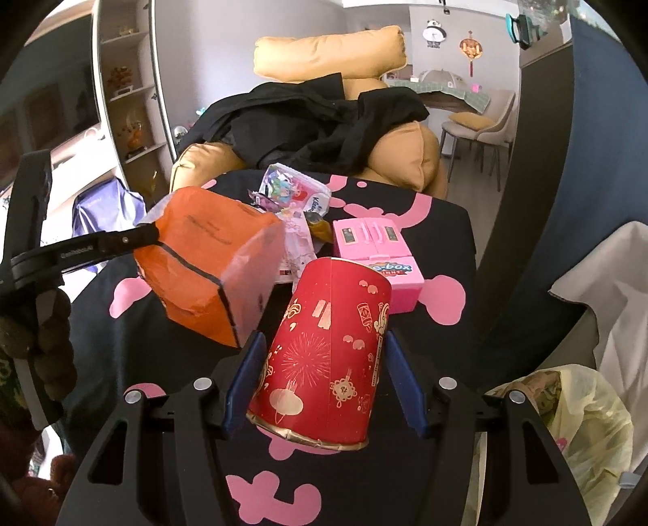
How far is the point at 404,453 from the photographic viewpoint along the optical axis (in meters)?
0.144

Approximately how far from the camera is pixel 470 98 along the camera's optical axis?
4.790 ft

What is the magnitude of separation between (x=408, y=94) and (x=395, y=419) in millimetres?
601

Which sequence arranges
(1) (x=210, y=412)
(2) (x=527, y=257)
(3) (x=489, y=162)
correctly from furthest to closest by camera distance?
(3) (x=489, y=162) → (2) (x=527, y=257) → (1) (x=210, y=412)

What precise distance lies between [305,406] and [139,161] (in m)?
1.960

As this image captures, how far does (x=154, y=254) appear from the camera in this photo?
0.594 ft

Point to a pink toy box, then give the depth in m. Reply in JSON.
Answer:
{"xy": [376, 251], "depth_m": 0.239}

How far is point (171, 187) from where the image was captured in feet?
1.859

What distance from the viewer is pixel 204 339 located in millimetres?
221

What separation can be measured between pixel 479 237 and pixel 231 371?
4.975ft

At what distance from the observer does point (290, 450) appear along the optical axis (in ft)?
0.494

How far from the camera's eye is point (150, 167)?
4.634 ft

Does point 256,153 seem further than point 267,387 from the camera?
Yes

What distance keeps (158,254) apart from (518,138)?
83.7cm

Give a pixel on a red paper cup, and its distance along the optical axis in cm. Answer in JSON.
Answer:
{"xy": [328, 356], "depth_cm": 9.2}

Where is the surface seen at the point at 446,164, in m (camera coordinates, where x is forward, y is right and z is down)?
(1.980, 1.141, -1.001)

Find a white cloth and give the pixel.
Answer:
(619, 291)

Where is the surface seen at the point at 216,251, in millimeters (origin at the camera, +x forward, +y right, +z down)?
(188, -87, -16)

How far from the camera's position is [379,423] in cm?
16.5

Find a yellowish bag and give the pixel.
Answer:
(567, 424)

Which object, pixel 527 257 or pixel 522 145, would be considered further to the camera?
pixel 522 145
